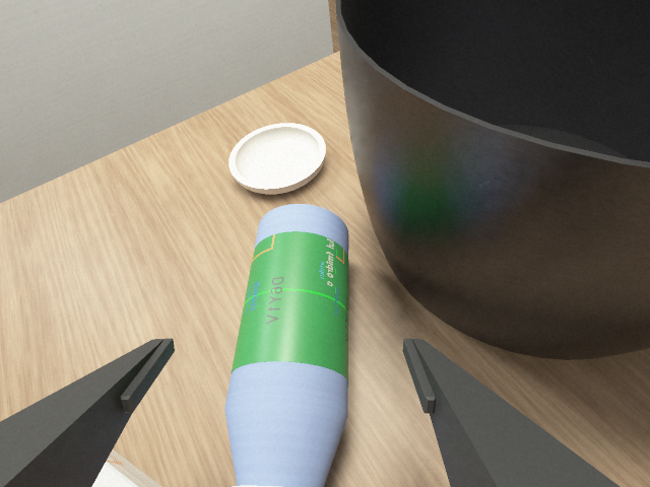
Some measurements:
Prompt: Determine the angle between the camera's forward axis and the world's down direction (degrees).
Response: 37°.

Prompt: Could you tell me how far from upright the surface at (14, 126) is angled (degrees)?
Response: 0°.

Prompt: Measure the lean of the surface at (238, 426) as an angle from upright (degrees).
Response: 46°.

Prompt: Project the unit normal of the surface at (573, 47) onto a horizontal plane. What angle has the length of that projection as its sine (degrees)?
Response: 83°.

